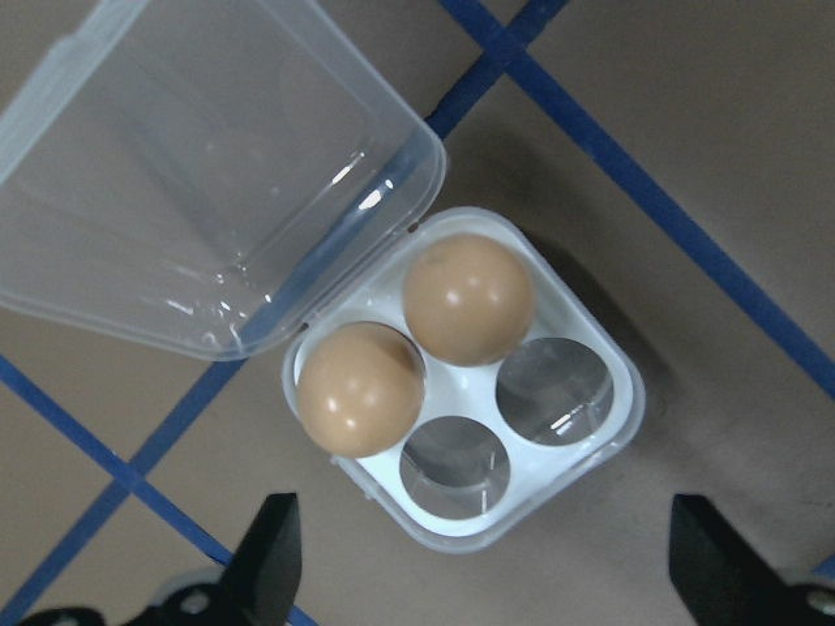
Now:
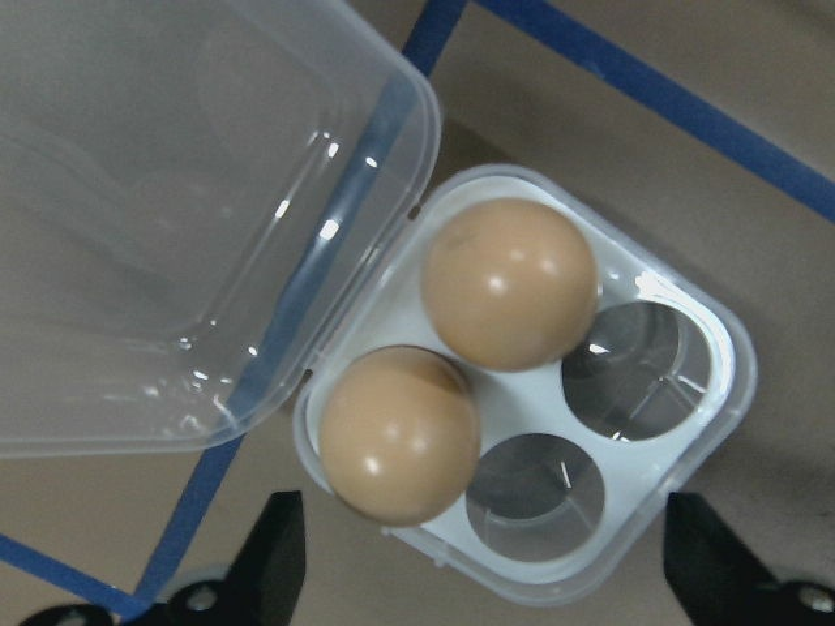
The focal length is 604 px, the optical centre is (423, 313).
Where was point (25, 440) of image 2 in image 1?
[77, 320]
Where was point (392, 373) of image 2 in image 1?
[365, 343]
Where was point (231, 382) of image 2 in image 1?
[246, 317]
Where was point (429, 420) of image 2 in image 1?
[382, 384]
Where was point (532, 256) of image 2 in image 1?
[484, 285]
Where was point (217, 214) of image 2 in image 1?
[268, 186]
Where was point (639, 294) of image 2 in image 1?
[570, 333]
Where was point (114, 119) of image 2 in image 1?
[209, 93]
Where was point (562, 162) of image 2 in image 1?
[546, 215]
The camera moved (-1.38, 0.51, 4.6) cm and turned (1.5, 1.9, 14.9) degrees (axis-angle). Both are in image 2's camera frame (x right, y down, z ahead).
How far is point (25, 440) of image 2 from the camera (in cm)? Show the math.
In image 1: (77, 320)
Lens distortion: small
With the camera's turn undone = (77, 320) rotated by (-1.5, -1.9, -14.9) degrees = (65, 429)
Shift in x = 65 - 25 = 40 px
Pixels from centre = 65 - 423 = -358 px
Depth = (focal length · move right - pixels from centre · move ahead) / shift = (604 · (-1.38) - (-358) · 4.6) / 40 = (-833.52 - (-1646.8)) / 40 = 813.28 / 40 = 20.3 cm
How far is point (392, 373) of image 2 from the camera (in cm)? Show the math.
In image 1: (365, 343)
Lens distortion: small
With the camera's turn undone = (365, 343) rotated by (-1.5, -1.9, -14.9) degrees = (357, 375)
Shift in x = 357 - 392 = -35 px
Pixels from centre = 357 - 423 = -66 px
Depth = (focal length · move right - pixels from centre · move ahead) / shift = (604 · (-1.38) - (-66) · 4.6) / (-35) = (-833.52 - (-303.6)) / (-35) = -529.92 / (-35) = 15.1 cm
